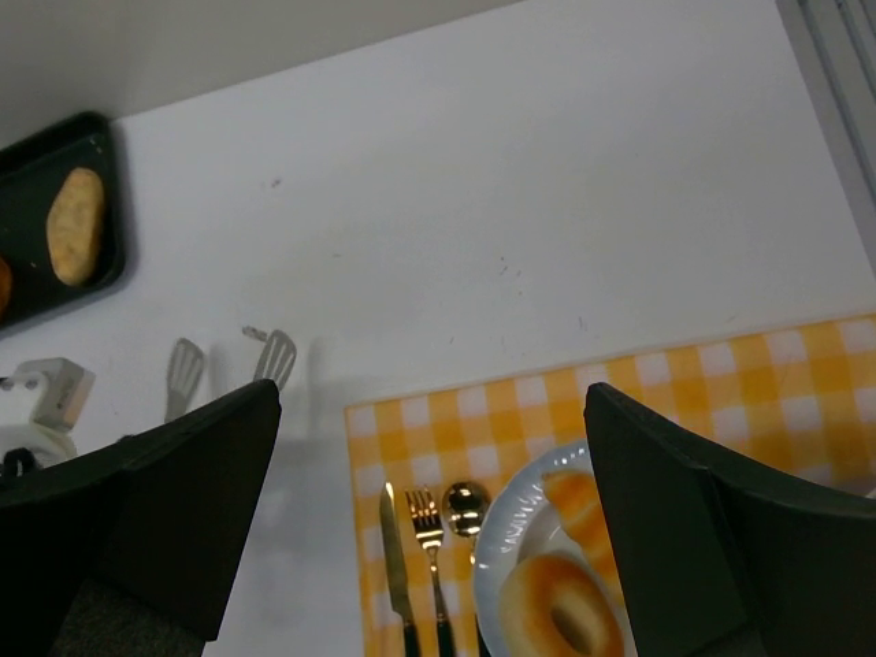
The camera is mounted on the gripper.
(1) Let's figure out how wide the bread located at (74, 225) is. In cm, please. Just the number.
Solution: 6.2
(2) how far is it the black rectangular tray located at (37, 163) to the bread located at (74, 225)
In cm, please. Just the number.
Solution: 16.4
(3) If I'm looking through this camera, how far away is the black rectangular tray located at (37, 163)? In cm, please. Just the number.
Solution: 66.9
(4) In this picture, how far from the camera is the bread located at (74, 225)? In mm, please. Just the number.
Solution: 585
